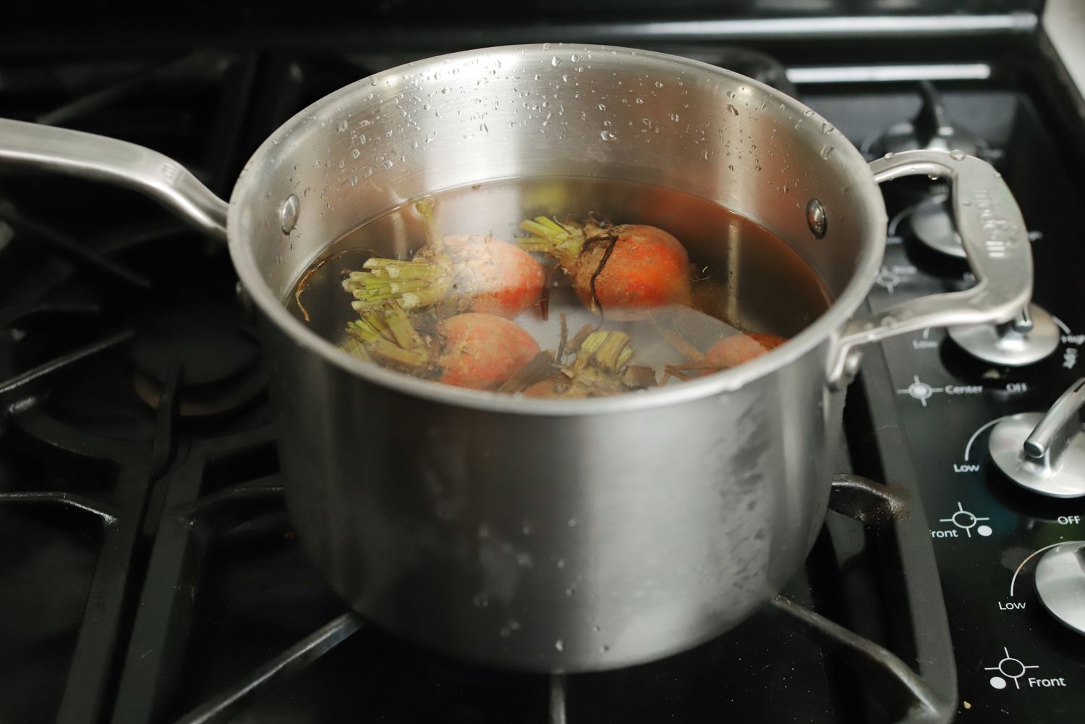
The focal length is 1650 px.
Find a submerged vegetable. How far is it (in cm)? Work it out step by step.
Location: (451, 276)
Edge pixels: (343, 280), (542, 274)
Size in the image = √((542 - 343)² + (280 - 274)²) = 199 px
Physical size ≈ 7.6 cm
Distance = focal length · physical size / size in the image = 1650 · 7.6 / 199 = 63.0 cm
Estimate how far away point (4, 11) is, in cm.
80.5
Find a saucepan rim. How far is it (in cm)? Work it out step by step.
Location: (520, 402)
Edge pixels: (232, 245), (872, 277)
Size in the image = √((872 - 232)² + (277 - 245)²) = 641 px
Physical size ≈ 18.9 cm
Distance = focal length · physical size / size in the image = 1650 · 18.9 / 641 = 48.7 cm
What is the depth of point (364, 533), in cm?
51.6
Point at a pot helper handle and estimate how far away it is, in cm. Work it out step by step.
Location: (981, 250)
Edge pixels: (844, 382), (1000, 176)
Size in the image = √((1000 - 844)² + (382 - 176)²) = 258 px
Physical size ≈ 8.0 cm
Distance = focal length · physical size / size in the image = 1650 · 8.0 / 258 = 51.2 cm
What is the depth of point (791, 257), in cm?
61.4
